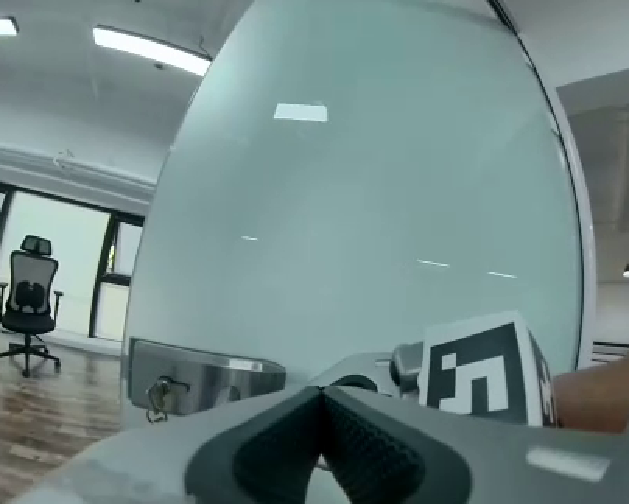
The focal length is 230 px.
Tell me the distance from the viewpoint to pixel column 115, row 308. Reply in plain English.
About 240 centimetres.
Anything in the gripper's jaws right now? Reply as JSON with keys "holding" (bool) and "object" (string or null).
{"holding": false, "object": null}
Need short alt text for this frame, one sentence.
Gripper view of a frosted glass panel with a metal lock, in an office-like room.
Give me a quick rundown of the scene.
A wrist or gripper camera faces a large frosted glass panel with a metal lock fitting at its lower left. A cube with a black-and-white marker is at the lower right, with part of someone's arm or hand beside it. Behind the panel on the left there's an office chair on a wood-look floor, with strip lights on the ceiling.
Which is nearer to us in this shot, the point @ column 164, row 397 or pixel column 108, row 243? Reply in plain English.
Closer: the point @ column 164, row 397
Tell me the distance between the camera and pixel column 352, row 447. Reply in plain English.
Somewhere near 8 centimetres.
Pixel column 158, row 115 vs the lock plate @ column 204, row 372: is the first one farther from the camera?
Yes.
